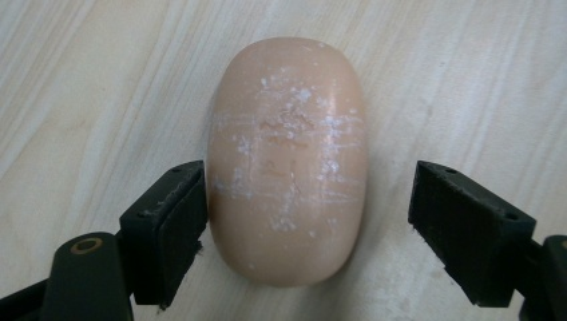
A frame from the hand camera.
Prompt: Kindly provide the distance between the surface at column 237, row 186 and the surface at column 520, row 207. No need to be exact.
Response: 12 cm

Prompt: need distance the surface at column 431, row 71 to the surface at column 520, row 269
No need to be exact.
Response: 9 cm

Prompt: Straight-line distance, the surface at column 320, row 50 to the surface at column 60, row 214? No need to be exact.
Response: 13 cm

